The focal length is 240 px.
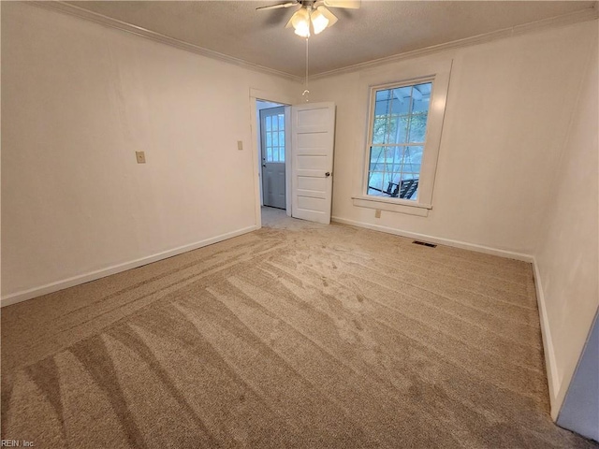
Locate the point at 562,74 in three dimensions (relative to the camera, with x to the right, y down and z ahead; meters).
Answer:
(2.42, -1.38, 2.23)

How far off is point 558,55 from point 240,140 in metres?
3.39

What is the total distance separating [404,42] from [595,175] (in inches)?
85.6

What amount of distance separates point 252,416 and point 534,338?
1.86 metres

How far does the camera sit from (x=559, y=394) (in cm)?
112

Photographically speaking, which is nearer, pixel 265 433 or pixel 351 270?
pixel 265 433

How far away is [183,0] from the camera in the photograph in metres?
1.88

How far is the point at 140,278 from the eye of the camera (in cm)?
239

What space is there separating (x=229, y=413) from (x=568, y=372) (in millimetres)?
1547

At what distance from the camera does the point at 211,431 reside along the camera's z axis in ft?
3.55

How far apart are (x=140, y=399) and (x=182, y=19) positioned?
9.34 ft

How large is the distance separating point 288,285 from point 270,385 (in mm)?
989

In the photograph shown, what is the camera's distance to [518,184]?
259 cm

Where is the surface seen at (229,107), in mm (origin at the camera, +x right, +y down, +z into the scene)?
(-896, -1509, 3107)

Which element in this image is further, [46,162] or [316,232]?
[316,232]

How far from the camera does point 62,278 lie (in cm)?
219

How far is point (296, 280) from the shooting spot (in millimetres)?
2328

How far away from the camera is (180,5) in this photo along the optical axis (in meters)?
1.93

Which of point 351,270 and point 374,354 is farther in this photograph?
point 351,270

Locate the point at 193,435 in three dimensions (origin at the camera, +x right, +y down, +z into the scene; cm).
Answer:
(-47, 93, 107)

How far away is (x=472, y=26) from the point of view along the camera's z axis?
228 centimetres

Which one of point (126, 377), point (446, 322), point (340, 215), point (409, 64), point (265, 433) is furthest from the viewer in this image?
point (340, 215)

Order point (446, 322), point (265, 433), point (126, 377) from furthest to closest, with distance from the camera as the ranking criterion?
point (446, 322)
point (126, 377)
point (265, 433)
